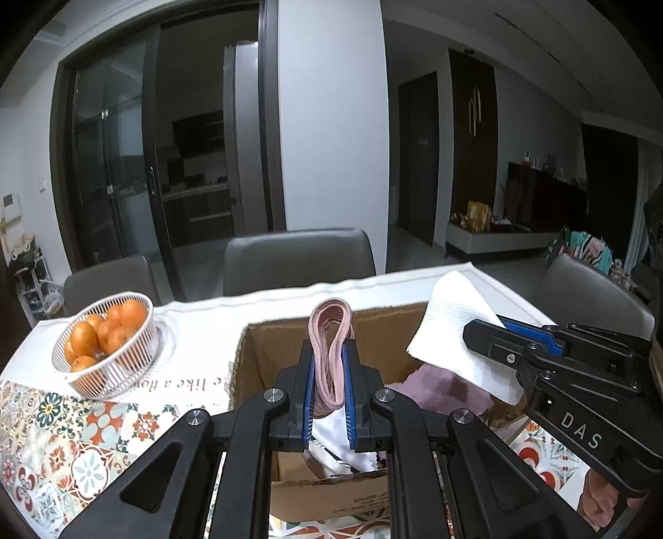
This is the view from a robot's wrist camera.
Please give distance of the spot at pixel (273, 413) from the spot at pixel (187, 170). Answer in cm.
364.7 centimeters

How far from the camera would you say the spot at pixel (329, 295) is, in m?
0.551 meters

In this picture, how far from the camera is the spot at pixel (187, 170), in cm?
279.8 centimeters

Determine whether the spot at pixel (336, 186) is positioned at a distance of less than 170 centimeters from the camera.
yes

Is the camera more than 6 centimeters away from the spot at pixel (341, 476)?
yes

